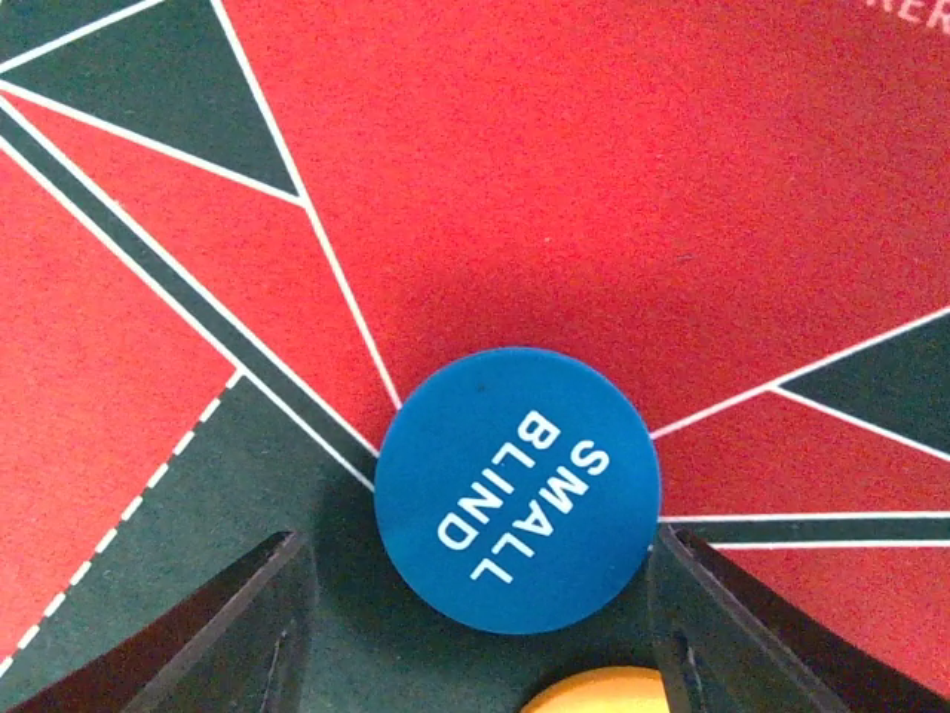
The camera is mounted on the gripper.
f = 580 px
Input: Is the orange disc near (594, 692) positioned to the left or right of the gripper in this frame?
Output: right
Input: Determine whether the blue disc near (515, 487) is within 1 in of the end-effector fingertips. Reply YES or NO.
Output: YES
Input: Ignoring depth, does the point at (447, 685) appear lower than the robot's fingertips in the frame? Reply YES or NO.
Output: YES
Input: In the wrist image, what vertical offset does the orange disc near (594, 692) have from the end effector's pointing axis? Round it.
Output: 1 in down
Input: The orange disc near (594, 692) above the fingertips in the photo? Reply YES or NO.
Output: NO
